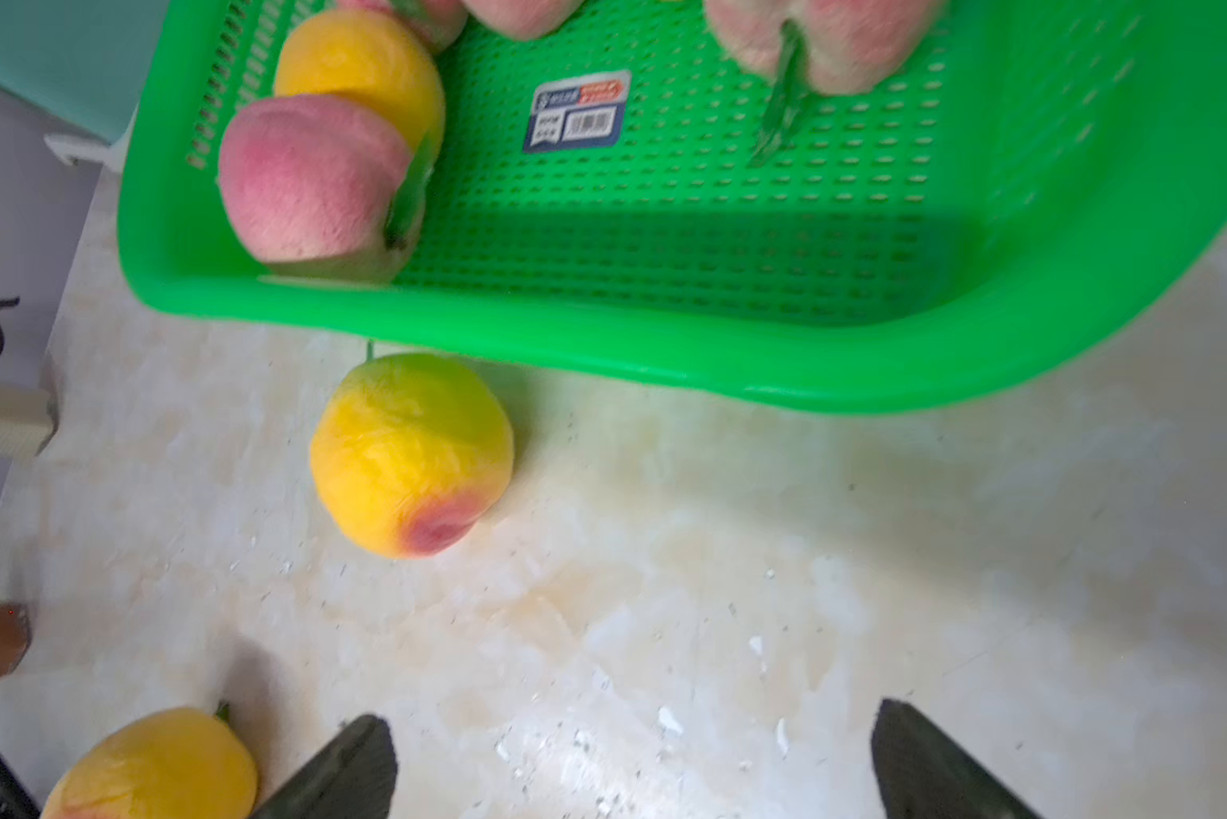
The true width of the small label is 4cm.
